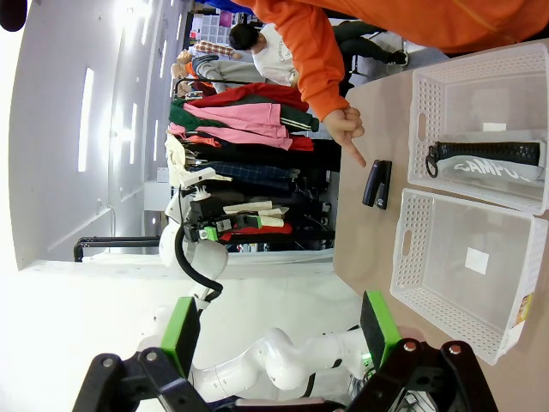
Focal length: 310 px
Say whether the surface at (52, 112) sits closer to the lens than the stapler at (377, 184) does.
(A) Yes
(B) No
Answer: B
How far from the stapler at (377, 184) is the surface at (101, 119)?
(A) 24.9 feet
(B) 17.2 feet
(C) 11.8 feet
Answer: C
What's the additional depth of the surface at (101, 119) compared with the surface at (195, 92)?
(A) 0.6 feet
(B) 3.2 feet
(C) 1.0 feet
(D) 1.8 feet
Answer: B
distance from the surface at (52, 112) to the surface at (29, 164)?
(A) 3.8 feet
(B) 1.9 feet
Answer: B
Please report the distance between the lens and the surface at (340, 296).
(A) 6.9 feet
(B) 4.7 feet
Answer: A
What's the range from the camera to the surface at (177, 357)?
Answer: 0.3 feet
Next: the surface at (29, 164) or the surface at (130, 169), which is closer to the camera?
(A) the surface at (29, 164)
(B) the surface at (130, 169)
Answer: A
